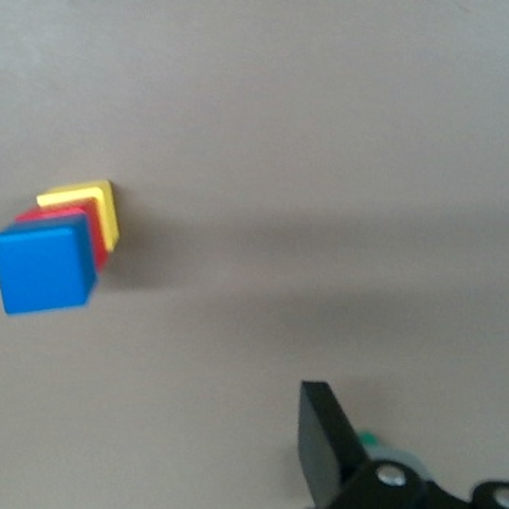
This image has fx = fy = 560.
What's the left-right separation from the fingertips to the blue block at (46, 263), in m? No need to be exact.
About 0.06 m to the left, I think.
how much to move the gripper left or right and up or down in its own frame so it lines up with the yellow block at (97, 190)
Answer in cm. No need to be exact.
Move the gripper 5 cm to the left and 3 cm up.
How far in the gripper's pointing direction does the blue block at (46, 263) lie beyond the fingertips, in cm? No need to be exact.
Approximately 16 cm.
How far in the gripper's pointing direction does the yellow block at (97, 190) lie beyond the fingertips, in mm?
It's 265 mm.
